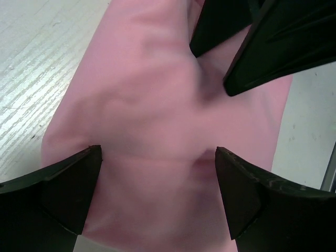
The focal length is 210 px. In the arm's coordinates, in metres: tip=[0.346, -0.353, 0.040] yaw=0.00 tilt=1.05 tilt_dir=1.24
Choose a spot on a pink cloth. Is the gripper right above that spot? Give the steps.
Pink cloth: at (152, 105)
Where the gripper would land: (156, 151)
Gap right in the picture ≈ -0.003 m
Gap up in the picture ≈ 0.033 m
Picture right, in the arm's axes = (cos(yaw), sin(yaw)) = (cos(0.00), sin(0.00)) = (1.000, 0.000)
Picture up, in the arm's axes = (-sin(yaw), cos(yaw)) = (0.000, 1.000)
Move = gap right * picture right + gap up * picture up = -0.003 * (1.000, 0.000) + 0.033 * (0.000, 1.000) = (-0.003, 0.033) m
Target = tip + move = (0.346, -0.353) + (-0.003, 0.033) = (0.343, -0.320) m
Length of the move = sqrt((-0.003)^2 + 0.033^2) = 0.033 m
Lined up (within 0.02 m)? 0.033 >= 0.02, so no
